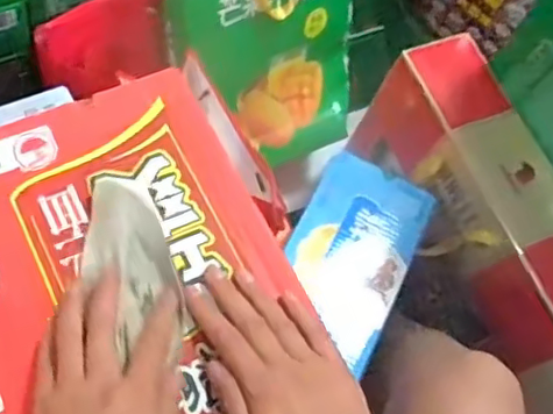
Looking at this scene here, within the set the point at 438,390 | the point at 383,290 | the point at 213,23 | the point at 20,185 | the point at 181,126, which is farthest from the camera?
the point at 213,23

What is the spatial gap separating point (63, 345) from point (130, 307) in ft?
0.176

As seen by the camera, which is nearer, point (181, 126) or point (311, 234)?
point (181, 126)

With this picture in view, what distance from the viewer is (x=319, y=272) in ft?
2.732

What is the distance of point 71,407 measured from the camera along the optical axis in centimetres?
40.3

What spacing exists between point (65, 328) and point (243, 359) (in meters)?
0.119

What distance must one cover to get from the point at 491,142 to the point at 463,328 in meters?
0.252

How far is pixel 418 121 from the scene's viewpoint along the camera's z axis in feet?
3.301

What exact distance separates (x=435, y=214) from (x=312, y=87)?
0.279 meters

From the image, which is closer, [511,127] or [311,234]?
[311,234]

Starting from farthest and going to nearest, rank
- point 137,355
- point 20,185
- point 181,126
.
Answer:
point 181,126
point 20,185
point 137,355

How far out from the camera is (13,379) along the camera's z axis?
1.458ft

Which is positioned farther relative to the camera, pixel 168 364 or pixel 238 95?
pixel 238 95

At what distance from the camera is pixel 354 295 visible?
82.2cm

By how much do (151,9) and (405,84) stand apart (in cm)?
36.9

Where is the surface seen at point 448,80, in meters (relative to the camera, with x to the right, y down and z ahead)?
(0.225, -0.169, 0.977)

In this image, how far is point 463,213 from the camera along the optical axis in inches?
38.64

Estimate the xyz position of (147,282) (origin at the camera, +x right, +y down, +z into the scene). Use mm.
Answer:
(-92, 53, 484)

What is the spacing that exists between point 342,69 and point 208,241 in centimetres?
71.0

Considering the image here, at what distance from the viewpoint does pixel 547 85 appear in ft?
2.947

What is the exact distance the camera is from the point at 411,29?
1281 millimetres

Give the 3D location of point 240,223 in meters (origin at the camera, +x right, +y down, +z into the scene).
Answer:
(-0.029, 0.013, 0.533)

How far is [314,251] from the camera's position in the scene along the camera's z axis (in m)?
0.841
